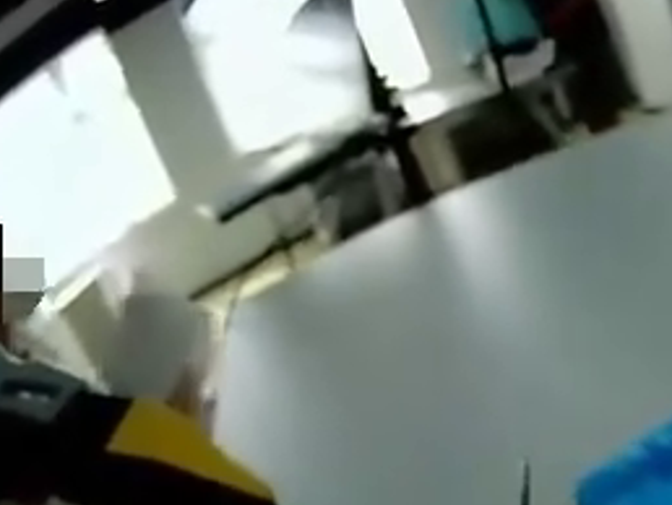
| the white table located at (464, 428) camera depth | 0.9 feet |
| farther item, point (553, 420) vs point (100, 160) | point (100, 160) |
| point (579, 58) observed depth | 7.2 feet |
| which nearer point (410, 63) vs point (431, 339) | point (431, 339) |
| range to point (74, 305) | 11.7 feet |
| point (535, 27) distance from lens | 5.6 feet |
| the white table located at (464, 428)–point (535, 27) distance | 5.9 feet |
